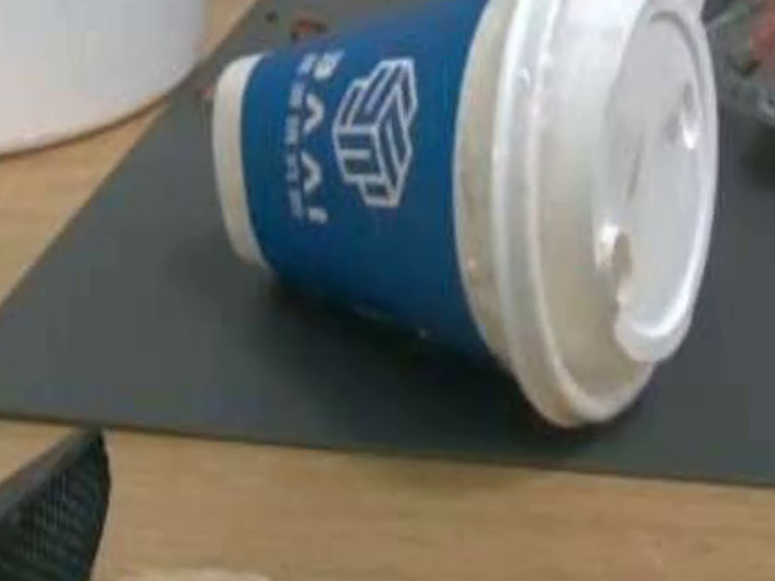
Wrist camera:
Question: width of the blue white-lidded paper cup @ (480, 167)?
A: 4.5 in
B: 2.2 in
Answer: A

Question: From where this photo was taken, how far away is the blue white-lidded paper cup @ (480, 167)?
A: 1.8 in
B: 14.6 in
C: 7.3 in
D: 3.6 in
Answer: C

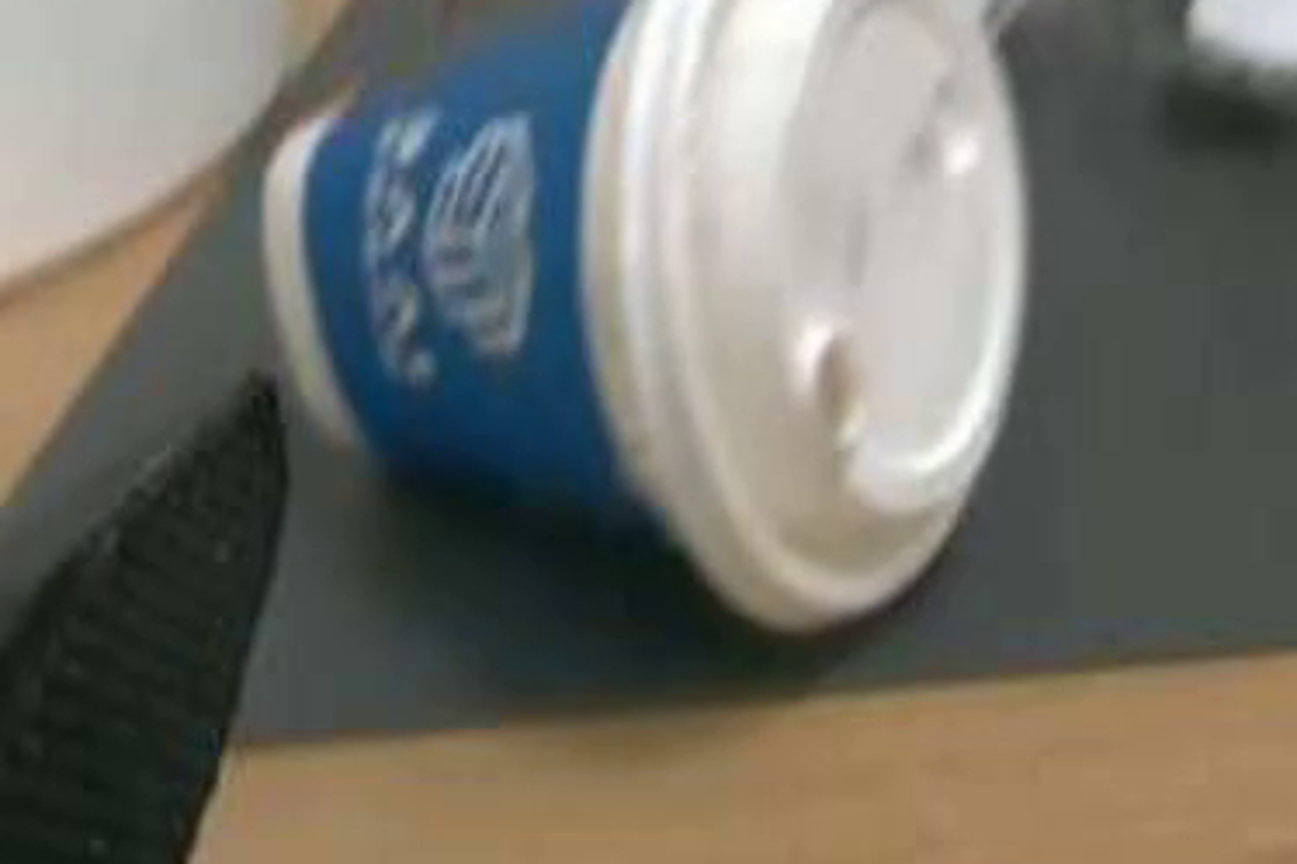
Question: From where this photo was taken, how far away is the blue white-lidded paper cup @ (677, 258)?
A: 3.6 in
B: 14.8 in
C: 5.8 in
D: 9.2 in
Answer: D

